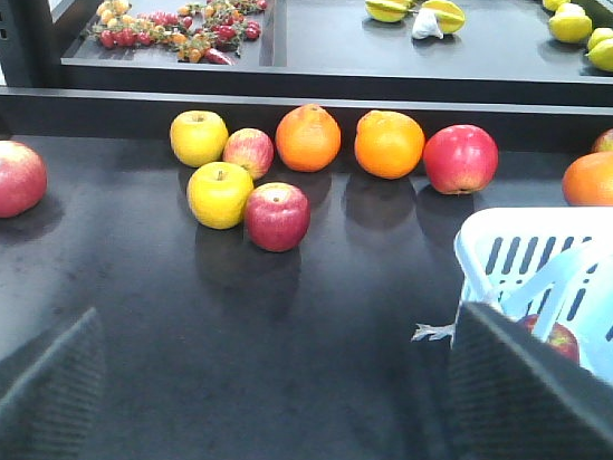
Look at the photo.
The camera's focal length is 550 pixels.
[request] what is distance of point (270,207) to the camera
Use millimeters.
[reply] 610 millimeters.
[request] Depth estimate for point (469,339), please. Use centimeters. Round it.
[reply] 12 centimeters.
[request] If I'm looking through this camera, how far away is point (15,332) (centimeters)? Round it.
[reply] 53 centimeters.
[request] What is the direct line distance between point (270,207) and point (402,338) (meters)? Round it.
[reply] 0.20 meters.
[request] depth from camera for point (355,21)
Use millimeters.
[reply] 1223 millimeters.
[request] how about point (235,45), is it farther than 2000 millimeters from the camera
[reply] No.
